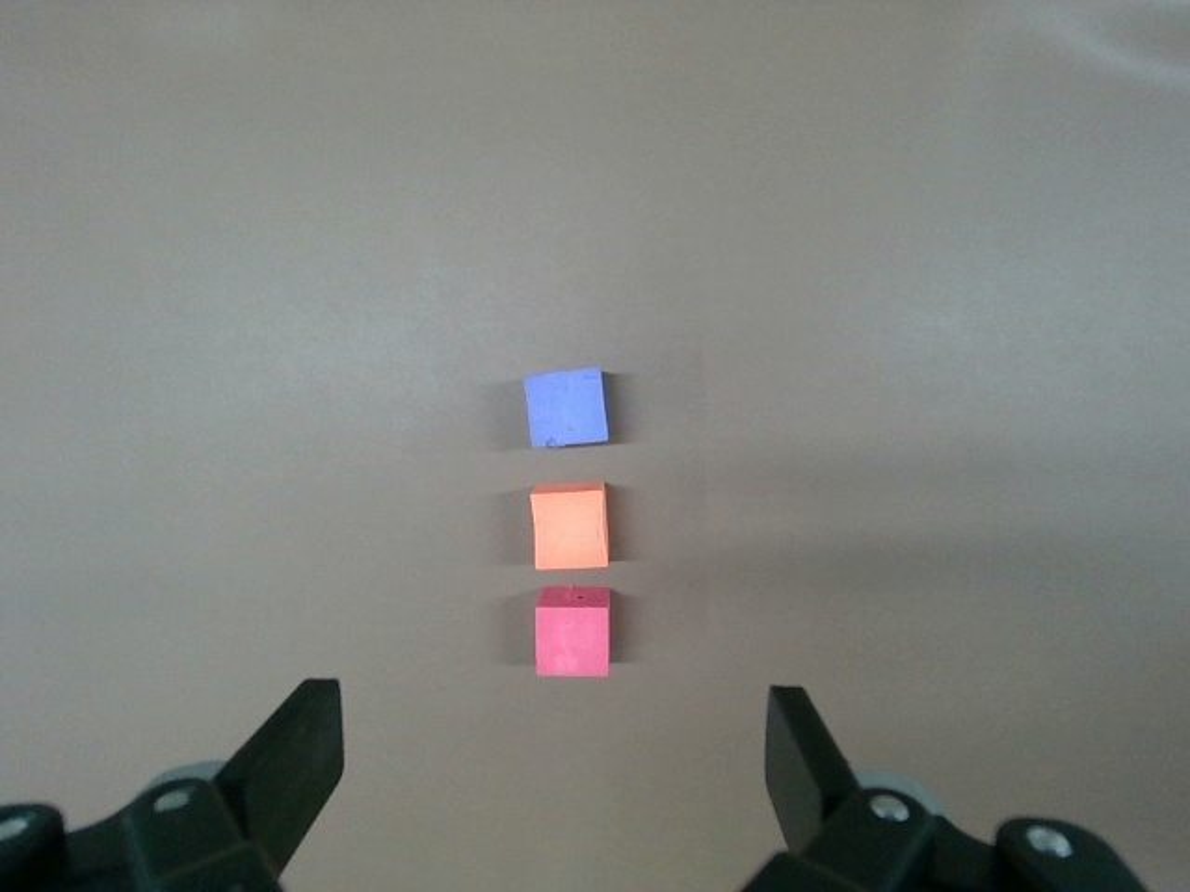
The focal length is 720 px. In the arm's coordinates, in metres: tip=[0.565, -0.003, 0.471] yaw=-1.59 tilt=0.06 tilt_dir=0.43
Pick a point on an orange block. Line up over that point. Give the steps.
Orange block: pixel (568, 510)
Where the gripper would land: (602, 510)
Offset right in the picture ≈ -0.028 m
Offset up in the picture ≈ 0.000 m
Picture right, in the arm's axes = (cos(yaw), sin(yaw)) = (cos(-1.59), sin(-1.59)) = (-0.019, -1.000)
Picture up, in the arm's axes = (-sin(yaw), cos(yaw)) = (1.000, -0.019)
Move = offset right × picture right + offset up × picture up = -0.028 × (-0.019, -1.000) + 0.000 × (1.000, -0.019) = (0.001, 0.028) m
New position = tip + move = (0.565, -0.003) + (0.001, 0.028) = (0.566, 0.025) m
Length of the move = √(0.001² + 0.028²) = 0.028 m
Already lined up (within 0.02 m)? 0.028 ≥ 0.02, so no
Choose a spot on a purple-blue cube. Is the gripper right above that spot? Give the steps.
Purple-blue cube: pixel (568, 413)
Where the gripper would land: (602, 510)
Offset right in the picture ≈ -0.026 m
Offset up in the picture ≈ 0.080 m
Picture right, in the arm's axes = (cos(yaw), sin(yaw)) = (cos(-1.59), sin(-1.59)) = (-0.019, -1.000)
Picture up, in the arm's axes = (-sin(yaw), cos(yaw)) = (1.000, -0.019)
Move = offset right × picture right + offset up × picture up = -0.026 × (-0.019, -1.000) + 0.080 × (1.000, -0.019) = (0.080, 0.024) m
New position = tip + move = (0.565, -0.003) + (0.080, 0.024) = (0.645, 0.021) m
Length of the move = √(0.080² + 0.024²) = 0.084 m
Lined up (within 0.02 m)? 0.084 ≥ 0.02, so no
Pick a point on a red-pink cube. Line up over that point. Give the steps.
Red-pink cube: pixel (571, 614)
Where the gripper would land: (602, 510)
Offset right in the picture ≈ -0.026 m
Offset up in the picture ≈ -0.086 m
Picture right, in the arm's axes = (cos(yaw), sin(yaw)) = (cos(-1.59), sin(-1.59)) = (-0.019, -1.000)
Picture up, in the arm's axes = (-sin(yaw), cos(yaw)) = (1.000, -0.019)
Move = offset right × picture right + offset up × picture up = -0.026 × (-0.019, -1.000) + (-0.086) × (1.000, -0.019) = (-0.086, 0.028) m
New position = tip + move = (0.565, -0.003) + (-0.086, 0.028) = (0.479, 0.025) m
Length of the move = √((-0.086)² + 0.028²) = 0.090 m
Already lined up (within 0.02 m)? 0.090 ≥ 0.02, so no
